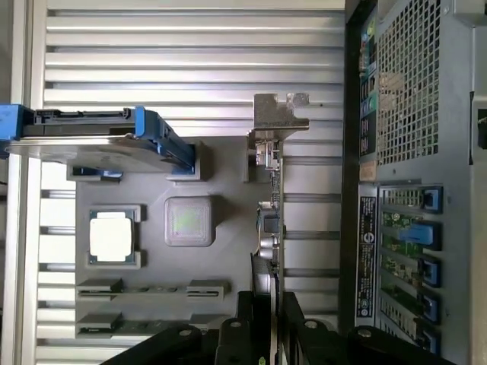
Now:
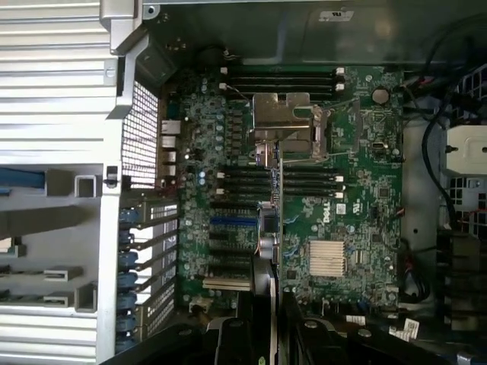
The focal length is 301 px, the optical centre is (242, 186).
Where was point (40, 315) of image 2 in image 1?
hidden
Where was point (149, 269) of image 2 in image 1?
hidden
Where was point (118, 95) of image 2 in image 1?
out of view
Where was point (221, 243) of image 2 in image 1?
hidden
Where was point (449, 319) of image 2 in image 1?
out of view
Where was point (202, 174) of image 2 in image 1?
hidden
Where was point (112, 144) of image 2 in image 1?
out of view
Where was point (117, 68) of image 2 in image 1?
out of view
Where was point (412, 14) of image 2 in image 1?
out of view
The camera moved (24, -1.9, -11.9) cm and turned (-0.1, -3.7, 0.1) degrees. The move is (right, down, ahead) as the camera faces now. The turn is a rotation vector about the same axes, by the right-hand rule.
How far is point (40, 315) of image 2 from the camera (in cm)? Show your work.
Same point in image 1: hidden, so can't triangulate
Estimated depth ≈ 43.8 cm
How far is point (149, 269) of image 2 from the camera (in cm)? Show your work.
Same point in image 1: hidden, so can't triangulate
Estimated depth ≈ 31.5 cm
